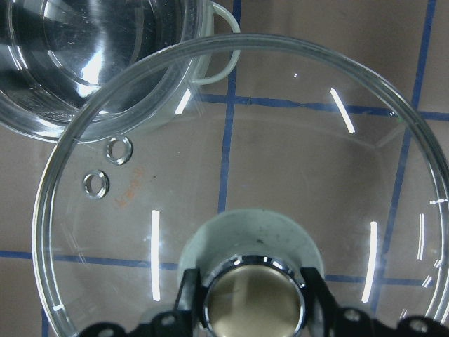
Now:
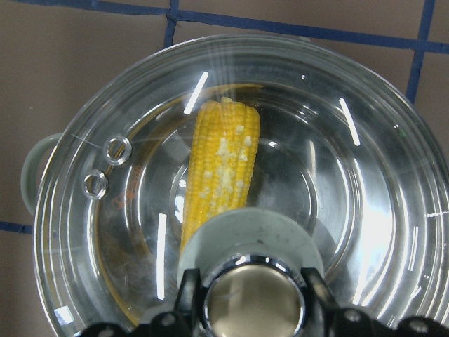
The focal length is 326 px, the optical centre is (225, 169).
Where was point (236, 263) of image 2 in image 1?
moved
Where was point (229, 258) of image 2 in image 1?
moved
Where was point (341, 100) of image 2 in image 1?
out of view
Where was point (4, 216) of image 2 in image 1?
out of view
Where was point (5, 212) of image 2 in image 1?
out of view
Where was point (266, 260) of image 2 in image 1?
moved
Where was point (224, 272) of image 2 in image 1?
moved
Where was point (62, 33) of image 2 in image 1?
out of view
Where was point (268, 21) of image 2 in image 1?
out of view
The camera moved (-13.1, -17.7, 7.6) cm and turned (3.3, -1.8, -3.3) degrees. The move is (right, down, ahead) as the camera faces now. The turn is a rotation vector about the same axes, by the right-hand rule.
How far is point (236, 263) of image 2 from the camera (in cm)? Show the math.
In image 1: it moved, so can't triangulate
Depth by eye ≈ 13.2 cm
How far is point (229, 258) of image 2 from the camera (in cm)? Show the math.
In image 1: it moved, so can't triangulate
Depth by eye ≈ 13.5 cm
